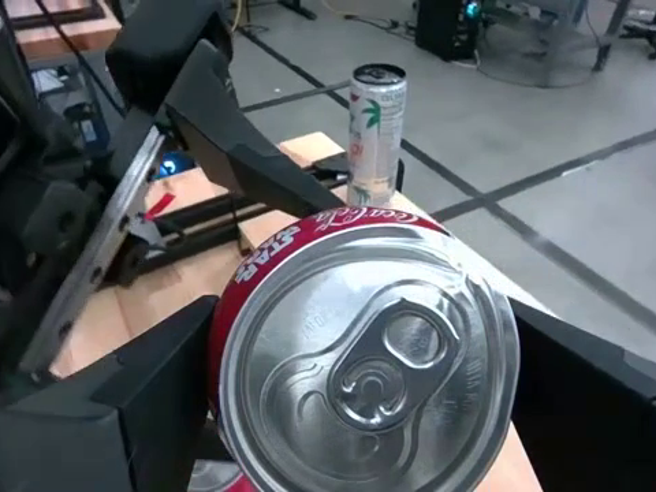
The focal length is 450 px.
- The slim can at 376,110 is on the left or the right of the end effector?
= right
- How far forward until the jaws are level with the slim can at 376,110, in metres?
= 0.366
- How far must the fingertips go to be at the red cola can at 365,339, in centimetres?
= 3.5
